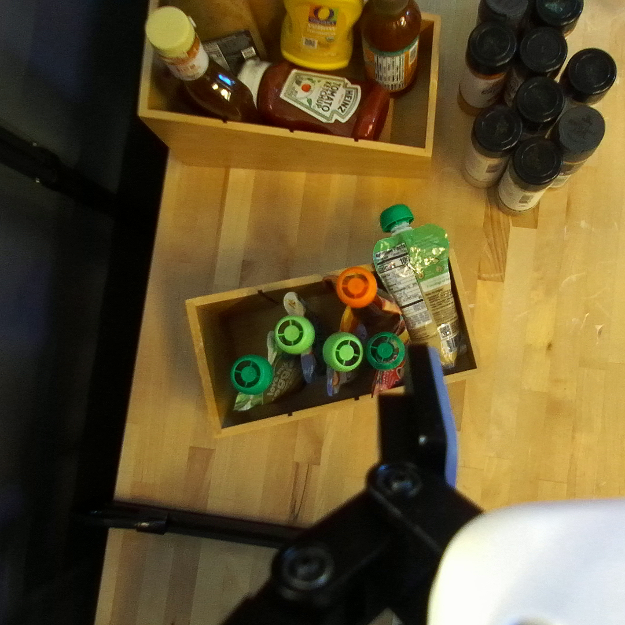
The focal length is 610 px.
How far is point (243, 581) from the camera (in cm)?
63.8
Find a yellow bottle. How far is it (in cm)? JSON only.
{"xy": [327, 33], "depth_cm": 57.5}
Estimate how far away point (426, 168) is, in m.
0.628
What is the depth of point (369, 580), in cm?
10.0
